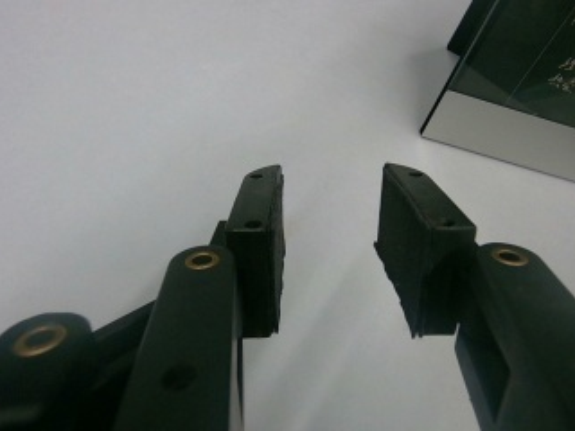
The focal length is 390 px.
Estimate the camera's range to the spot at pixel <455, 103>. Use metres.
0.186
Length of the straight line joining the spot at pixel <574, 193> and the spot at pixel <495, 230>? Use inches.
2.4
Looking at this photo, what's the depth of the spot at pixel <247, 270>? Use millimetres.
84
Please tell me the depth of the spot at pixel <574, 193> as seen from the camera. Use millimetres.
203
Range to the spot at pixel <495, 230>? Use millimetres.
185
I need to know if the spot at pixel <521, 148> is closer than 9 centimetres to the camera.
No.
